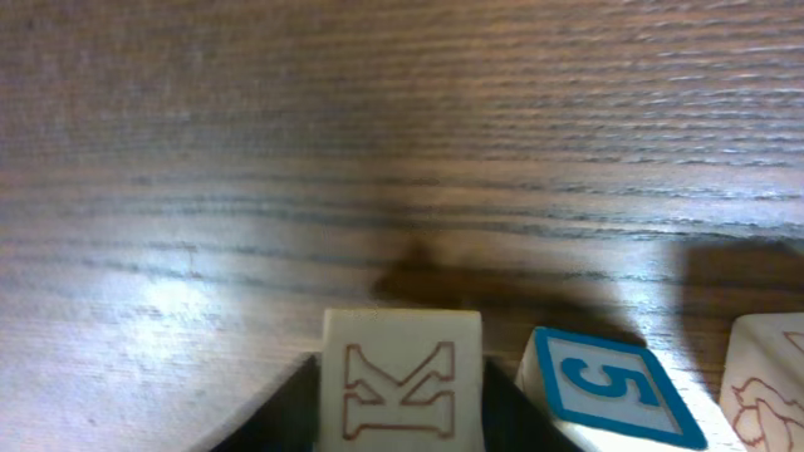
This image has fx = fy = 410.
what depth is the block at [403, 353] at
(in cm) Answer: 8.6 cm from the camera.
Do the fingers need to come up or go down in the wrist cam's view to aim at the block at [403, 353]? Answer: Up, as the camera sees it.
